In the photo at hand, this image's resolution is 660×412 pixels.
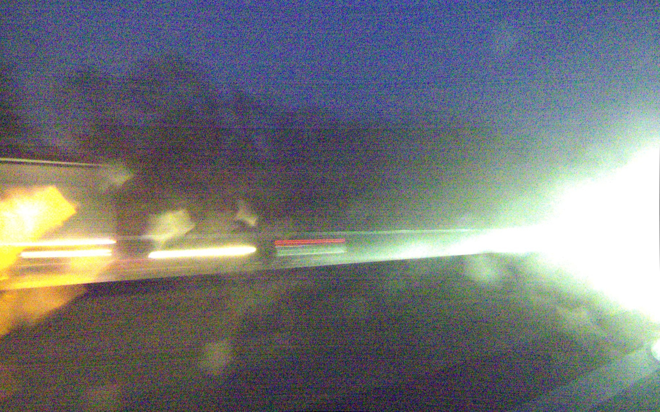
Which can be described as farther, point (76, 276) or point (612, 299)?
point (76, 276)

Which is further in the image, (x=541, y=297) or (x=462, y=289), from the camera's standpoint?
(x=541, y=297)

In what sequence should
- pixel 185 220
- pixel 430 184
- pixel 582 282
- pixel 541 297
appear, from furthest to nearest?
pixel 430 184 > pixel 185 220 > pixel 582 282 > pixel 541 297

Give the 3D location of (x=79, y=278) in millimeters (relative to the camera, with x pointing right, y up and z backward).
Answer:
(-9066, -2406, -12147)

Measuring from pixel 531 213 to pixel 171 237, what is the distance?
58717 mm

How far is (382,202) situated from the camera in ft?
148

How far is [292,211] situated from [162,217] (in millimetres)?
12579

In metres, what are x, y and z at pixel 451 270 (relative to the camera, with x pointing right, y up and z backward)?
(1.33, -0.66, -3.77)

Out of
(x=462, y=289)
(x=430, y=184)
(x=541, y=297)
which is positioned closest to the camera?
(x=462, y=289)

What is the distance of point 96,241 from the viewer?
1227 centimetres

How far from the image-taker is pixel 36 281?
1135cm

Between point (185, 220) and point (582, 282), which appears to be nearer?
point (582, 282)

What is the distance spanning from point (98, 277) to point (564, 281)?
13944 mm

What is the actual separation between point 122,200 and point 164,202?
21.0 m

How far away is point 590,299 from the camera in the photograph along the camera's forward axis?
5.01m

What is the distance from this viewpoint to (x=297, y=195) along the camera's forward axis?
4132 cm

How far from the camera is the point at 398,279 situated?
3.40m

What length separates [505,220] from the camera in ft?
179

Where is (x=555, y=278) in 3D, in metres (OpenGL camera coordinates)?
(3.19, -0.97, -4.83)

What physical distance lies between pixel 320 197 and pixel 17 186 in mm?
31039

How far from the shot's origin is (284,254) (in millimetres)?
11746

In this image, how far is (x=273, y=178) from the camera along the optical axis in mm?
36303

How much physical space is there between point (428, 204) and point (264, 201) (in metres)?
26.1
